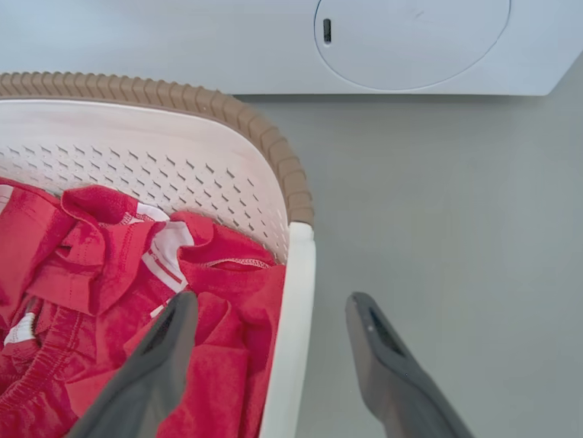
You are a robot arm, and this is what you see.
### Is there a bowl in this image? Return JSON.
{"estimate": false}

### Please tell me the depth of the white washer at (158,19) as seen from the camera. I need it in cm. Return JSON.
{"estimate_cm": 21.9}

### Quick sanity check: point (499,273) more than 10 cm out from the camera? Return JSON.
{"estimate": true}

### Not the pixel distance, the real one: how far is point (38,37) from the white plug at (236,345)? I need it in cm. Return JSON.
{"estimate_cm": null}

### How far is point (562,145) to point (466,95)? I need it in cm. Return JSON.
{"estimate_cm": 5.6}

